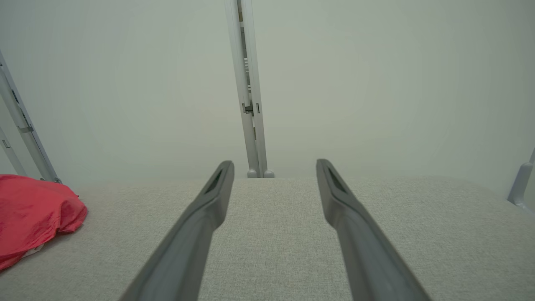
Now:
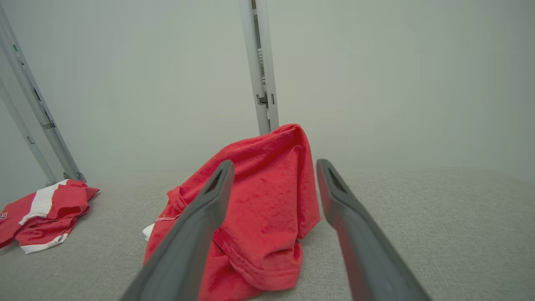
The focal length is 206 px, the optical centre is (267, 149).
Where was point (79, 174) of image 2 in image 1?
[57, 181]
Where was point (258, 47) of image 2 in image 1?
[244, 56]
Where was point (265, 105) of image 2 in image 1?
[250, 113]
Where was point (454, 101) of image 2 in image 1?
[428, 113]
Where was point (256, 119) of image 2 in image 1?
[241, 127]
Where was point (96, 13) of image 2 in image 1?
[82, 17]
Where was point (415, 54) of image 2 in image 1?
[391, 69]
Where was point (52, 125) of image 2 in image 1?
[30, 129]
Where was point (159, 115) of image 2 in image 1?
[143, 120]
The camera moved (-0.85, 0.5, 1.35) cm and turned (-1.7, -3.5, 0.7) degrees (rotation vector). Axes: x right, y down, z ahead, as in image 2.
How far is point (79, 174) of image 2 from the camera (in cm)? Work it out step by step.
Same point in image 1: (57, 181)
Lens distortion: too large to triangulate
Depth by eye ~ 102.9 cm
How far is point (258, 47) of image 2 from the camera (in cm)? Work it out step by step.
Same point in image 1: (244, 56)
Lens distortion: small
Without the rotation = (244, 56) rotated by (1.7, 3.5, -0.7) degrees = (255, 49)
Parallax in x = 255 - 258 = -3 px, too small to triangulate
Depth by eye ~ 66.1 cm
